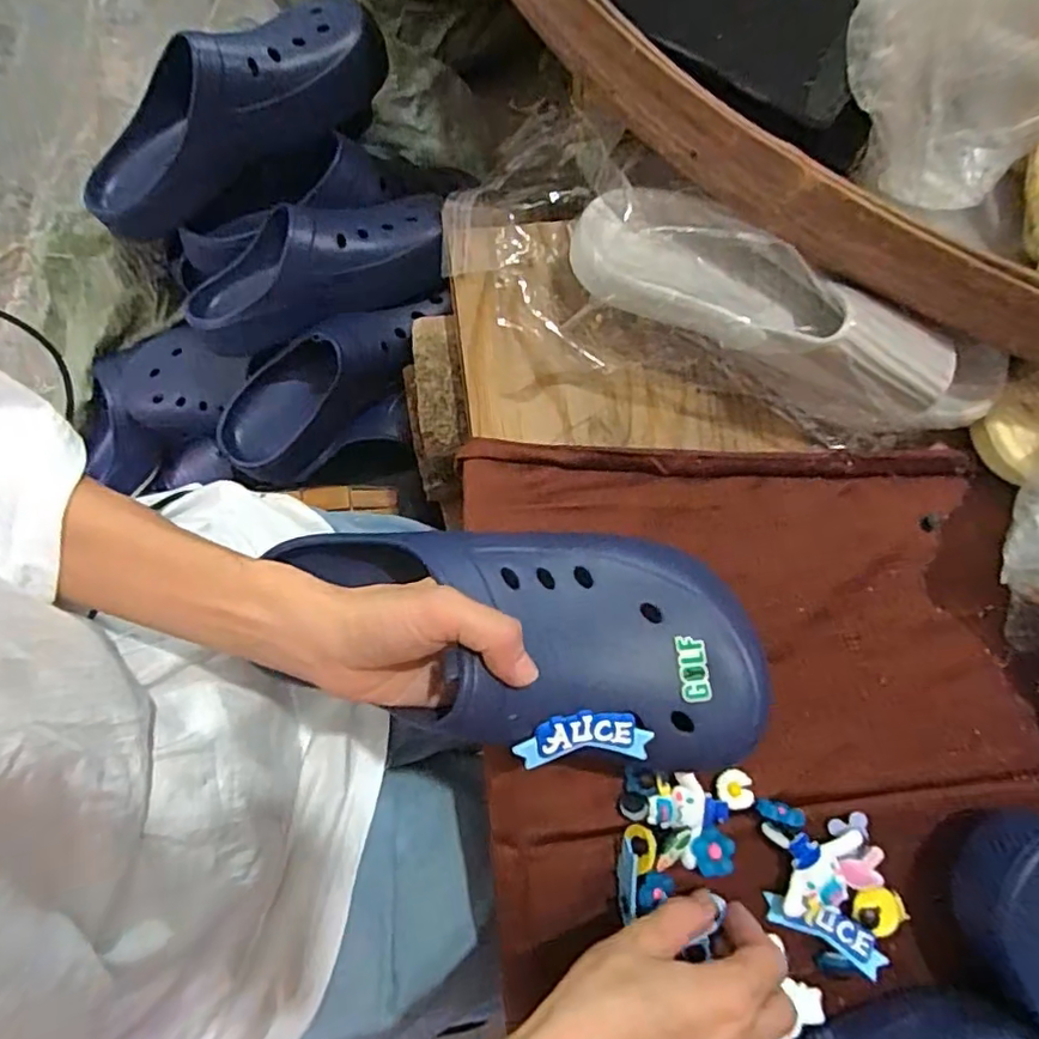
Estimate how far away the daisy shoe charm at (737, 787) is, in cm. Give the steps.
Edge pixels: (735, 768), (735, 811)
Actual span across the view: about 2.4 cm
Span in pixels = 811 - 768 = 43 px
Focal length: about 680 px
Depth = focal length * actual span / span in pixels = 680 * 2.4 / 43 = 38.0 cm
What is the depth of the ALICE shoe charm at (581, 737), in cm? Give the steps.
Edge pixels: (512, 746), (654, 736)
Actual span across the view: about 6.7 cm
Span in pixels = sqrt((654 - 512)^2 + (746 - 736)^2) = 142 px
Depth = focal length * actual span / span in pixels = 680 * 6.7 / 142 = 32.1 cm
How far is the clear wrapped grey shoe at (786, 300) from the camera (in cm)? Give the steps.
Edge pixels: (581, 213), (977, 420)
Actual span across the view: about 25.7 cm
Span in pixels = sqrt((977 - 581)^2 + (420 - 213)^2) = 447 px
Depth = focal length * actual span / span in pixels = 680 * 25.7 / 447 = 39.1 cm
